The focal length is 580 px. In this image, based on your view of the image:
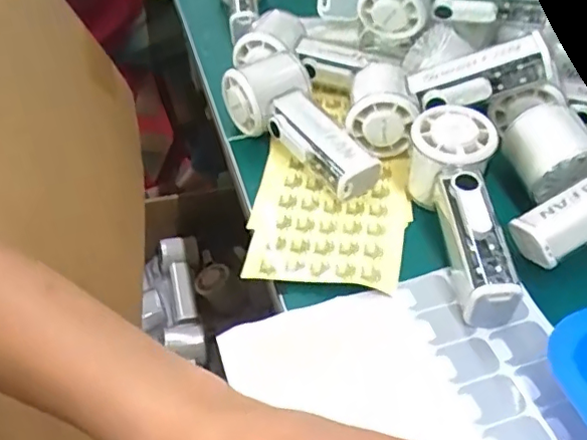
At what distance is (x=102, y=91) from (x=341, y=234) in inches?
15.30

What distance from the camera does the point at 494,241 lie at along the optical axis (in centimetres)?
35.5

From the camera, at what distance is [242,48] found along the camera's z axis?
518 millimetres

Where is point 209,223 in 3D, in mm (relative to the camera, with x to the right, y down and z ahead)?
(-135, 6, 930)

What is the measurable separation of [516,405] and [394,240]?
13.2 cm

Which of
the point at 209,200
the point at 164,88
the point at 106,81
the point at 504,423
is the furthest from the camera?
the point at 164,88

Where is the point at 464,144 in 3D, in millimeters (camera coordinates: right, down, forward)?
(114, -51, 385)

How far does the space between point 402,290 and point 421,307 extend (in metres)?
0.017

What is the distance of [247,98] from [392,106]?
114mm

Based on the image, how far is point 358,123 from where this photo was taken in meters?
0.445

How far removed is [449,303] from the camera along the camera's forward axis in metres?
0.364

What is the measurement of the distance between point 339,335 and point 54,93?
0.394 m

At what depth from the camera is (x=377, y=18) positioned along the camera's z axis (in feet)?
1.593

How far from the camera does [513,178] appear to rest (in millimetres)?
449

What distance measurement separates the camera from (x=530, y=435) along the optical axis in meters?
0.305

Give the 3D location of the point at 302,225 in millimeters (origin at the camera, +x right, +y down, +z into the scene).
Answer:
(6, 4, 417)

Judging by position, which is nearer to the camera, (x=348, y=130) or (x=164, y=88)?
(x=348, y=130)

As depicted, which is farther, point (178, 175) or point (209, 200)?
point (178, 175)

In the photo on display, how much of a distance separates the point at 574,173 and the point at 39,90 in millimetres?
471

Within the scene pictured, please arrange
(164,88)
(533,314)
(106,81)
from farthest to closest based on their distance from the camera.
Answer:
(164,88) → (106,81) → (533,314)

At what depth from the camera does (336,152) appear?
1.393ft

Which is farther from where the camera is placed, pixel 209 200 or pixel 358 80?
pixel 209 200

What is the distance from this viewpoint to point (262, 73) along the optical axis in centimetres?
46.4
